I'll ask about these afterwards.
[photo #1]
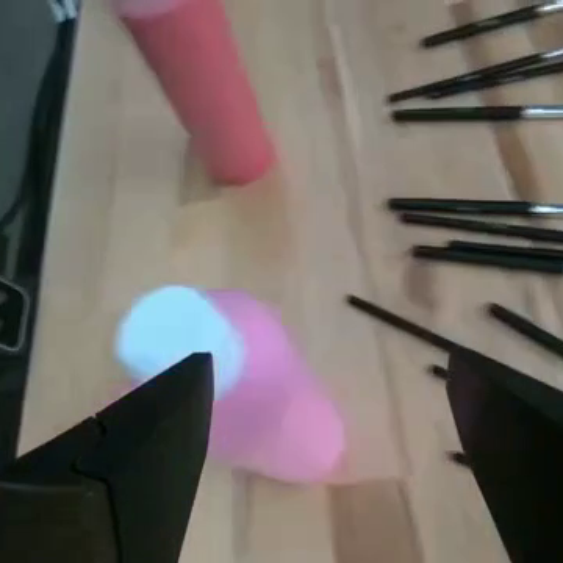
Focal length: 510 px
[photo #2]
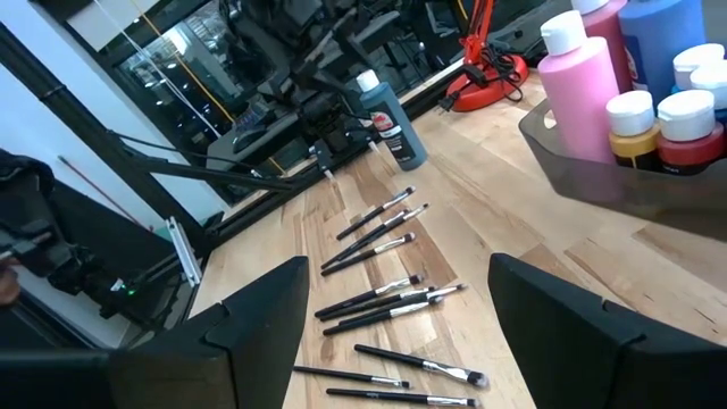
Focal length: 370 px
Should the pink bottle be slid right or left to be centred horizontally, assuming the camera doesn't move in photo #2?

left

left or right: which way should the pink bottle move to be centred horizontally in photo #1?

right

